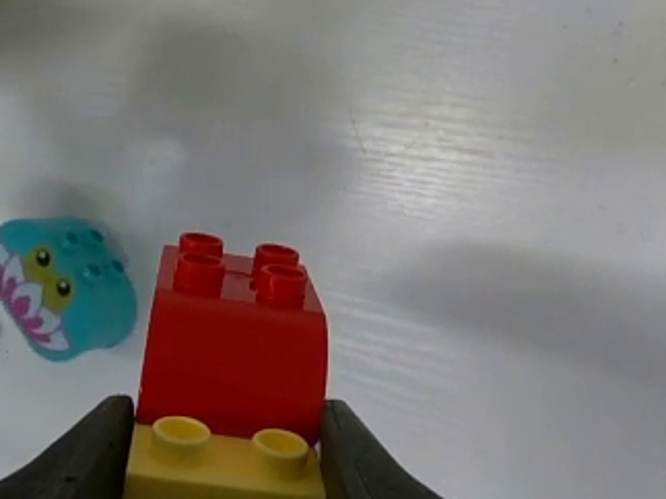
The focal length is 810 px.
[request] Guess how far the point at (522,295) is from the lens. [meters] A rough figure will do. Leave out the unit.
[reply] 0.29
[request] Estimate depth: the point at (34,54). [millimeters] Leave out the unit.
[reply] 349
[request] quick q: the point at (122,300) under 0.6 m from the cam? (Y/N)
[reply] Y
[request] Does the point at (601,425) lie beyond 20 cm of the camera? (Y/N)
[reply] Y
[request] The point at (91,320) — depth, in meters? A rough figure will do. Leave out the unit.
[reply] 0.31
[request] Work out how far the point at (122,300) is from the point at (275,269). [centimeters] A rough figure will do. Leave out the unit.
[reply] 19
